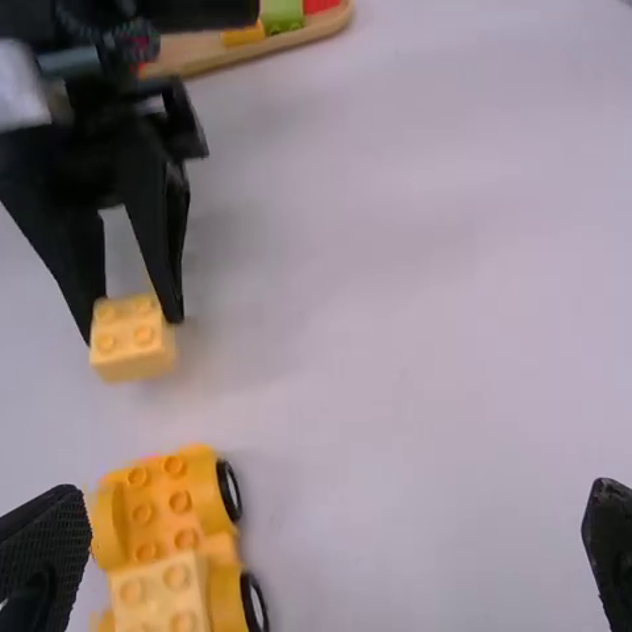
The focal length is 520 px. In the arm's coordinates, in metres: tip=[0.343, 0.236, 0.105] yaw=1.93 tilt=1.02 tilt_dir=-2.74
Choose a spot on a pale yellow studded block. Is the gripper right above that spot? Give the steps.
Pale yellow studded block: pixel (132, 336)
Spot straight below the gripper: (360, 588)
Offset right in the image ≈ -0.094 m
Offset up in the image ≈ 0.094 m
Image right, in the arm's axes = (cos(yaw), sin(yaw)) = (cos(1.93), sin(1.93)) = (-0.352, 0.936)
Image up, in the arm's axes = (-sin(yaw), cos(yaw)) = (-0.936, -0.352)
Move = offset right × image right + offset up × image up = -0.094 × (-0.352, 0.936) + 0.094 × (-0.936, -0.352) = (-0.055, -0.121) m
Goal = tip + move = (0.343, 0.236) + (-0.055, -0.121) = (0.288, 0.115) m
Distance to move = √((-0.055)² + (-0.121)²) = 0.133 m
Lined up (within 0.02 m)? 0.133 ≥ 0.02, so no
